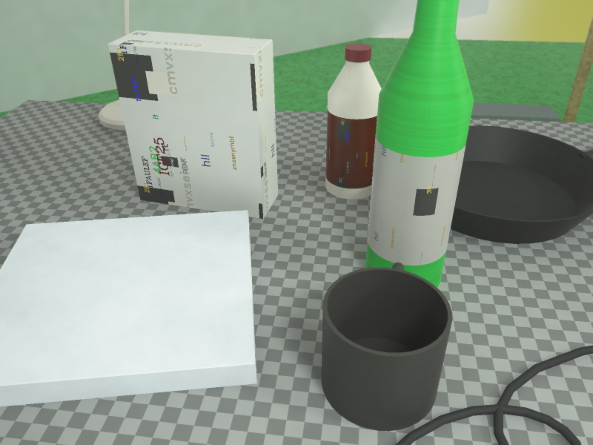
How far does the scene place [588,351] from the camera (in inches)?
17.20

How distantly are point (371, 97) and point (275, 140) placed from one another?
0.398 ft

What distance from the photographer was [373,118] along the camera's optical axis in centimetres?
59.9

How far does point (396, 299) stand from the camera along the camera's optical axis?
42.6 centimetres

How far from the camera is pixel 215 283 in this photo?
48.5cm

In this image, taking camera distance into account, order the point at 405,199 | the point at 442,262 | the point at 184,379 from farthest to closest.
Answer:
the point at 442,262, the point at 405,199, the point at 184,379

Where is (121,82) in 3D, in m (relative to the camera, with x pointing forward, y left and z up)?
(0.570, 0.190, 0.152)

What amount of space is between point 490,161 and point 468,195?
0.10 m

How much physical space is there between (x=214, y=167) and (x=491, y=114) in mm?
1293

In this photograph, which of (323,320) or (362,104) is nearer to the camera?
(323,320)

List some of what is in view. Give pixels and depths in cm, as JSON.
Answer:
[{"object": "bottle", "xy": [352, 125], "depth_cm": 59.9}, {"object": "pan", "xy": [521, 186], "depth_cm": 66.7}, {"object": "box", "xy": [199, 119], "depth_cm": 56.7}]

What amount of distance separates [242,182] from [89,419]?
29.6 centimetres

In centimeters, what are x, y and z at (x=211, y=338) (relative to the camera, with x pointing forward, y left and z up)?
(42.8, 6.9, -9.5)

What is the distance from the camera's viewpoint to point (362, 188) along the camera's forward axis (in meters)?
0.65

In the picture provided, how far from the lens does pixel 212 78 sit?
53.7cm

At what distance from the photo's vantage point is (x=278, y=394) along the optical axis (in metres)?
0.41

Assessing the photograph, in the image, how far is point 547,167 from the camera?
0.69m

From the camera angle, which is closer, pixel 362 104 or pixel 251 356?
pixel 251 356
